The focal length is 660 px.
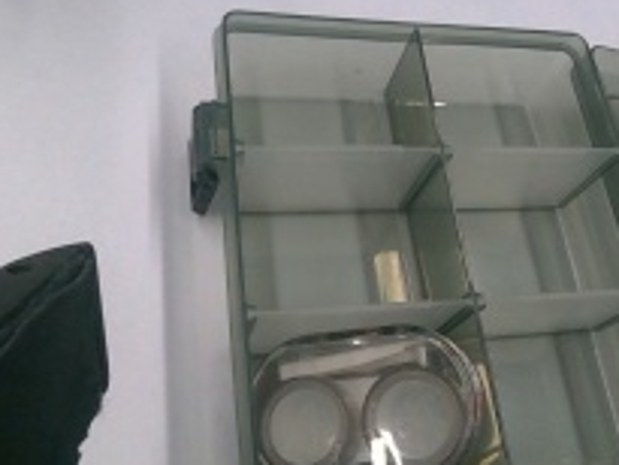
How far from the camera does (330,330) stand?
0.177m

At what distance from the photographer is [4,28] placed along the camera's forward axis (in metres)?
0.235

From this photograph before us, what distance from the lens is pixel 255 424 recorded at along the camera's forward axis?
0.151 metres

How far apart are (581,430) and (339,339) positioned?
3.78 inches

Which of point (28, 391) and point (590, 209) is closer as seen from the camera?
point (28, 391)

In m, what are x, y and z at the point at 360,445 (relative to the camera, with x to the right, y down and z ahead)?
(0.013, 0.055, 0.169)

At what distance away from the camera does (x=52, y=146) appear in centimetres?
22.0

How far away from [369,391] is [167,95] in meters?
0.130

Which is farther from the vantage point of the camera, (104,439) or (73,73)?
(73,73)

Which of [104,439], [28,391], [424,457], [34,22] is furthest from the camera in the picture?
[34,22]

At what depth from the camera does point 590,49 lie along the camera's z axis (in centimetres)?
22.9

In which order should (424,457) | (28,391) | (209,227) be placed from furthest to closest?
(209,227) > (424,457) > (28,391)

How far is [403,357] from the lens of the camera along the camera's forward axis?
173 mm

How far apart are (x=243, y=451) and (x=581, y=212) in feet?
0.494

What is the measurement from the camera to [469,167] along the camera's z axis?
0.208 metres

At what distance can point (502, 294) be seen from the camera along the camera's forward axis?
0.749 feet

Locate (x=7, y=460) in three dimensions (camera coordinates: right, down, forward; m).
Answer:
(-0.031, 0.024, 0.070)

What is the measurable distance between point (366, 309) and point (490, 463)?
49 mm

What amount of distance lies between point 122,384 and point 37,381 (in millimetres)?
123

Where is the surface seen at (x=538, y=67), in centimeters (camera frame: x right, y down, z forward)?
(8.5, -6.1, 23.7)

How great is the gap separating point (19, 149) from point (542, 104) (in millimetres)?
192

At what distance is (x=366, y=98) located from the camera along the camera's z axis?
0.248 metres

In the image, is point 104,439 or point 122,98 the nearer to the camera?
point 104,439
